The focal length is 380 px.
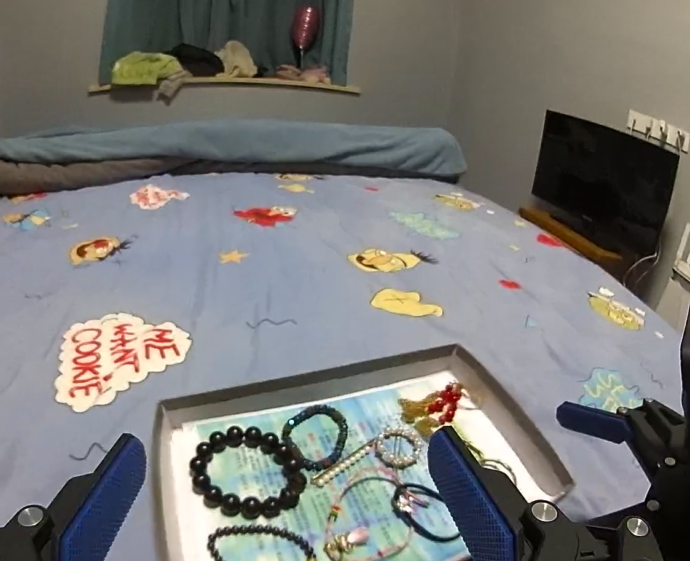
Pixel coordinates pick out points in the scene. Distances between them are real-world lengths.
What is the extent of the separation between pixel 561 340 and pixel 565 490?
29.2 cm

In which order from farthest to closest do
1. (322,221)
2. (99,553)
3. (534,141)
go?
(534,141)
(322,221)
(99,553)

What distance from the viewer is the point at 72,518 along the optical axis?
5.5cm

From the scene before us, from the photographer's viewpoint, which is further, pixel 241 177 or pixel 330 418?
pixel 241 177

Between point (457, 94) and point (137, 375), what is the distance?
262.5 cm

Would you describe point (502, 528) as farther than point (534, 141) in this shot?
No

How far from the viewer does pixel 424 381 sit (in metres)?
0.366

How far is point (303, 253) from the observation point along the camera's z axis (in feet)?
2.028

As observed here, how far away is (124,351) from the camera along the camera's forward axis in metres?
0.341

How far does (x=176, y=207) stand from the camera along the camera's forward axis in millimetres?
759

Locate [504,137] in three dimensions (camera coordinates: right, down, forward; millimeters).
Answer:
(953, -858, 1989)

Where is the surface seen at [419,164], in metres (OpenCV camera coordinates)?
(0.265, -0.401, 1.256)

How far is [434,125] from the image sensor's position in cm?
249.5

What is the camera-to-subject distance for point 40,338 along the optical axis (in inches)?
12.96

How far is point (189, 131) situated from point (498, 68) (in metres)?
1.900

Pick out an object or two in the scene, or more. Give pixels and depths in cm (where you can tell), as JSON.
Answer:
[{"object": "big black bead bracelet", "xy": [249, 468]}, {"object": "dark teal beaded bracelet", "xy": [316, 434]}, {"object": "thin dark bead bracelet", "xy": [262, 557]}, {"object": "shallow grey tray", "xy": [166, 499], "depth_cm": 20.4}, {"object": "rolled blanket", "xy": [196, 142], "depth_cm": 101.3}, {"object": "blue cartoon-print bedsheet", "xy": [227, 296], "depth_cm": 47.0}]

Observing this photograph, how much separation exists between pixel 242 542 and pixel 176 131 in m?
1.102

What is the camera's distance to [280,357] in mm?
378
